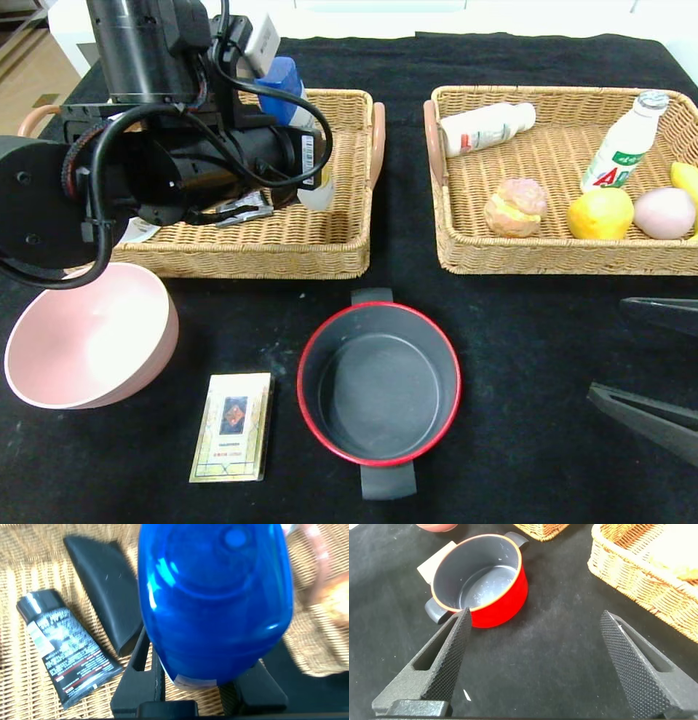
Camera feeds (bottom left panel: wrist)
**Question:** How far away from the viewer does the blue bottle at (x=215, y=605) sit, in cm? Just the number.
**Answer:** 5.1

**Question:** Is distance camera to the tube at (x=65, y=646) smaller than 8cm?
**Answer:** No.

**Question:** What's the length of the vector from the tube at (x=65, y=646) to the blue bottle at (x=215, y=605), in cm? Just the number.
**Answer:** 19.9

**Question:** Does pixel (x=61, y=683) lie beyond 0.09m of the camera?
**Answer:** Yes.

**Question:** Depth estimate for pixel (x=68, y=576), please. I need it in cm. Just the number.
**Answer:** 26.0

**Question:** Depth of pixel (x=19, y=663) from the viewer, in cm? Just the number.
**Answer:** 21.7

